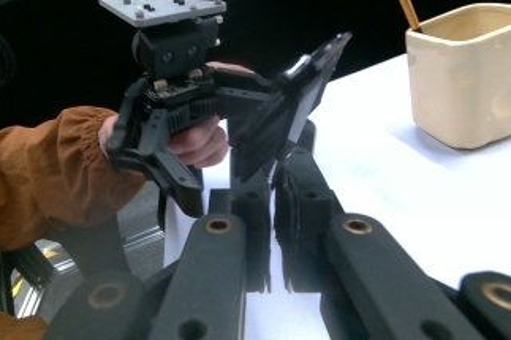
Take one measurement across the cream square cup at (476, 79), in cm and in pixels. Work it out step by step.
Real span ~ 13.9 cm
Edge pixels: (476, 3), (476, 146)
Span in pixels = 146 - 3 = 143 px
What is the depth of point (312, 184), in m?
0.081
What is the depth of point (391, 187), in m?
0.317
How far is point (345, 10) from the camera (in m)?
0.896
